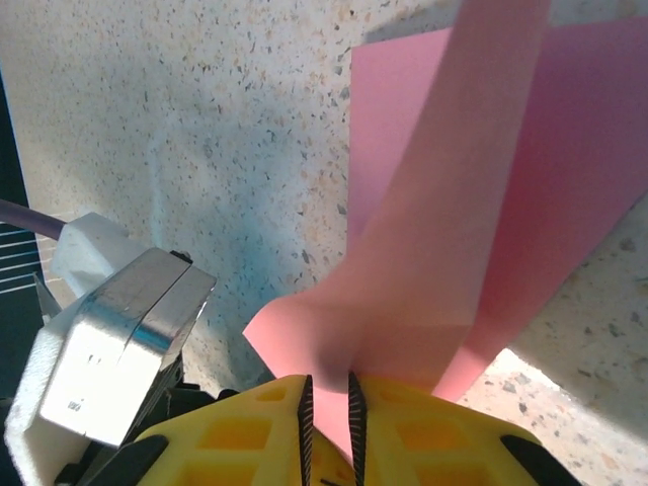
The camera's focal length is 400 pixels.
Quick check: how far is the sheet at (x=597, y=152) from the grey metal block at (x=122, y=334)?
11.2 cm
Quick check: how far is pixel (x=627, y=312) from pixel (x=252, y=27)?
13.8 cm
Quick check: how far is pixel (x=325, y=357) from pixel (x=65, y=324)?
6.7 cm
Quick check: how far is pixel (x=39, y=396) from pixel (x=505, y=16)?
14.6 cm
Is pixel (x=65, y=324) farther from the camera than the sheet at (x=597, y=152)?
yep
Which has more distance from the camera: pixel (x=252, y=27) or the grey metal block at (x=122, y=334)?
pixel (x=252, y=27)
